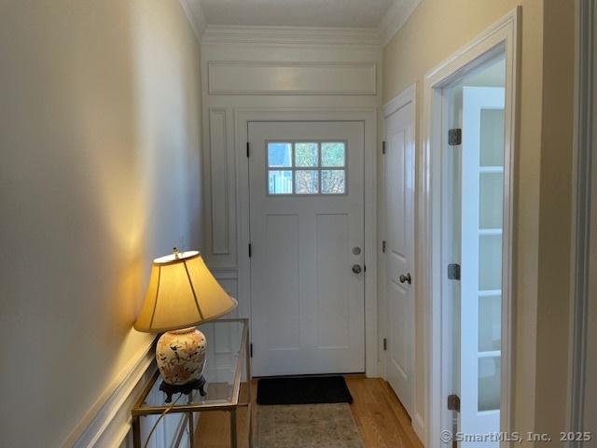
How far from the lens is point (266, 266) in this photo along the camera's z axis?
276 centimetres

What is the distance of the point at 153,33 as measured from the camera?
1.55 meters

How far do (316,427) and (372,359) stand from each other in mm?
762

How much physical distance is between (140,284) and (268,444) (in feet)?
4.41

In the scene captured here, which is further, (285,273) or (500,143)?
(285,273)

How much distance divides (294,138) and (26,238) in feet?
7.14

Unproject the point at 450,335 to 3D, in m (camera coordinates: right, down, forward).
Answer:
(0.79, 0.58, 1.92)

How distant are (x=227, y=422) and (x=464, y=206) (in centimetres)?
146

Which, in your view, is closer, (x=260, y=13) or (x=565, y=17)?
(x=565, y=17)

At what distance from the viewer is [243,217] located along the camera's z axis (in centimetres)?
271

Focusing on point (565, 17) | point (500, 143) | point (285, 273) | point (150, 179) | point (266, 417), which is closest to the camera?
point (565, 17)

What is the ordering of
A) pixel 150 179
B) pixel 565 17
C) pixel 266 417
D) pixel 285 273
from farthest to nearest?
pixel 285 273 > pixel 266 417 > pixel 150 179 > pixel 565 17

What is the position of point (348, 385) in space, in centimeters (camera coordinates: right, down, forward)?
(37, 119, 270)

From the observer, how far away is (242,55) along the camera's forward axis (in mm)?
2623

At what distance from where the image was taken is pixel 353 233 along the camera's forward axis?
278cm

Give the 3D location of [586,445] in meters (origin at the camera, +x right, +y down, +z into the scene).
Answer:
(0.77, 0.59, 0.98)

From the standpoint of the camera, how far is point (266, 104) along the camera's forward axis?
8.77 ft

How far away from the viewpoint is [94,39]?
1.00 m

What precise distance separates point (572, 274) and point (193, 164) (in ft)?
6.70

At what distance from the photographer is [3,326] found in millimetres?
632

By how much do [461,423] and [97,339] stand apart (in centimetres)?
180

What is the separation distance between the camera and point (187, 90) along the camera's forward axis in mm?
2188

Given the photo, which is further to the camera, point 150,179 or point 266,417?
point 266,417
